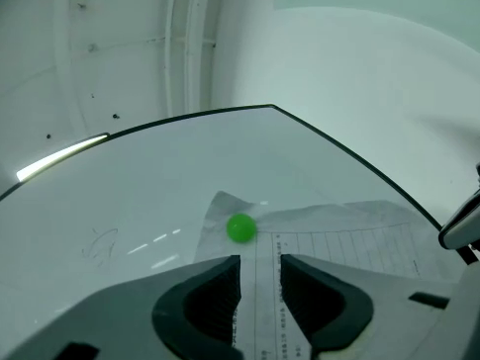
the sheet located at (359,239) ↔ the magnet located at (241,227) distance = 0.136 m
the magnet located at (241,227) grasp width = 0.031 m
the sheet located at (359,239) camera distance = 0.151 m
sensor-to-magnet located at (241,227) distance = 0.145 m
